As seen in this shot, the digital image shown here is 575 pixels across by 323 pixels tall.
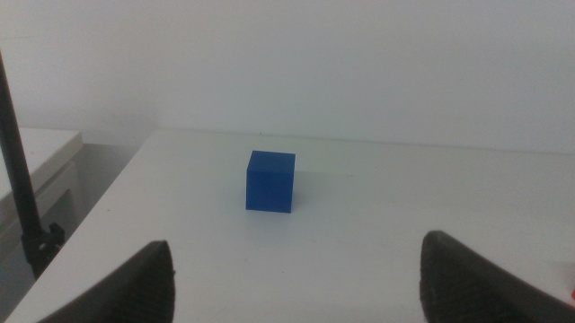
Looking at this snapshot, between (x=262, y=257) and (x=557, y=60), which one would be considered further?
(x=557, y=60)

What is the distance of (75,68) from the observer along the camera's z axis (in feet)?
1.995

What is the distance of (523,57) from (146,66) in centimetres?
54.1

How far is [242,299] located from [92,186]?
1.545ft

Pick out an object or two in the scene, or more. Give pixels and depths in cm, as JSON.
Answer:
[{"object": "black pole", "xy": [20, 180], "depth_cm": 43.3}]

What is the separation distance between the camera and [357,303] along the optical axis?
0.345 metres

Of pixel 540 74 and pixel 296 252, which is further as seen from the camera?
pixel 540 74

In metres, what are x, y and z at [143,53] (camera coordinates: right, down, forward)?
(-0.209, -0.158, 0.594)

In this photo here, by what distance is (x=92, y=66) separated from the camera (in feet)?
1.987

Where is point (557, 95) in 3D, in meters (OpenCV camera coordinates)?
(0.397, -0.097, 0.600)

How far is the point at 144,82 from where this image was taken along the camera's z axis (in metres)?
0.614

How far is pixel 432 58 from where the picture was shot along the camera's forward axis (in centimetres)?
58.3

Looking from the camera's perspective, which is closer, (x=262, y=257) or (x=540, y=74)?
(x=262, y=257)

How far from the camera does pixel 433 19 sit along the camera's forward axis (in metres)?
0.558

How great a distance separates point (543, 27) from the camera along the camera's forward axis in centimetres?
55.7

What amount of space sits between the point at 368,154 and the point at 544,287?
0.956ft

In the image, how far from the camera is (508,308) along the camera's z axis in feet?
0.251

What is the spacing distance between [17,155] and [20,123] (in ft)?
0.903
